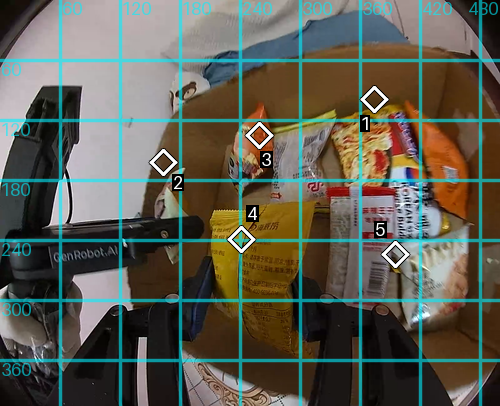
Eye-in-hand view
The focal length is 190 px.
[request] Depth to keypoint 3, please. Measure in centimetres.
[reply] 20.3
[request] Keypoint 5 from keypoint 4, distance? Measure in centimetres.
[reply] 12.5
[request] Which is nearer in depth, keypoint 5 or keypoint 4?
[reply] keypoint 4
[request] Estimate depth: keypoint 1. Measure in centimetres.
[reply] 13.8
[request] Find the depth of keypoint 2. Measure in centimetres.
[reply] 22.0
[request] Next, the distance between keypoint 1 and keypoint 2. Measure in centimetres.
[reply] 25.0
